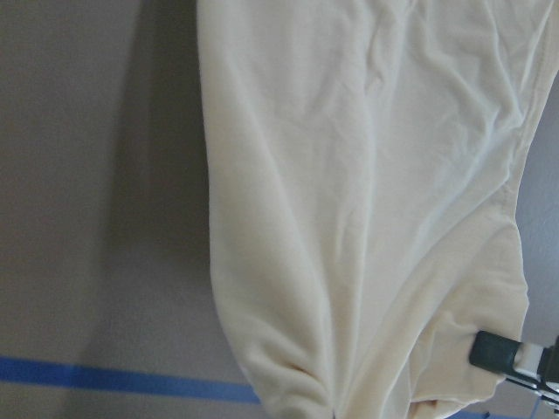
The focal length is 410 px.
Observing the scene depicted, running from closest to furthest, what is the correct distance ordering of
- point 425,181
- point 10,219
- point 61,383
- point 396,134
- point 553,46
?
point 10,219
point 61,383
point 396,134
point 425,181
point 553,46

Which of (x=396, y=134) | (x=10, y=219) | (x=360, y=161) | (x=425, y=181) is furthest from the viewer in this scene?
(x=425, y=181)

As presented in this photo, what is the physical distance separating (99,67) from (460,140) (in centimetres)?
24.0

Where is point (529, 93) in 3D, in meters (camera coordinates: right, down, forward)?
(0.198, -0.094, 0.321)

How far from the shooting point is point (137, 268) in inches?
6.76

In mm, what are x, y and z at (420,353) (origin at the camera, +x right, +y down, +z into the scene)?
(96, 96, 276)

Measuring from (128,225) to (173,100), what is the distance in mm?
54

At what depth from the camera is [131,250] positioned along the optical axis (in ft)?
0.55

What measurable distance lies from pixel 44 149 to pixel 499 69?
0.30 metres

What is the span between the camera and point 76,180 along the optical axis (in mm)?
152

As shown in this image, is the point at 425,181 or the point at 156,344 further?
the point at 425,181

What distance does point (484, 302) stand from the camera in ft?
0.99

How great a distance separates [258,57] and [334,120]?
51 mm

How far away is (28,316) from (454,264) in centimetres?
26.4

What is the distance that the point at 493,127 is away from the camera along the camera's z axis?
1.001ft

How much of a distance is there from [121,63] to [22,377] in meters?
0.13

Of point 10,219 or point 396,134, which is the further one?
point 396,134

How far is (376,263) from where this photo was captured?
9.65 inches

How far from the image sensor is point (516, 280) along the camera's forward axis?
1.050ft

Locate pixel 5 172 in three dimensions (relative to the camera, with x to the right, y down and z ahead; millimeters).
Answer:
(-95, -14, 140)

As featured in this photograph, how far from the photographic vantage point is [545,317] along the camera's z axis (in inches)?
17.35

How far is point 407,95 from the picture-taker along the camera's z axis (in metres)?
0.25

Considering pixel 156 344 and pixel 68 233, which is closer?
pixel 68 233
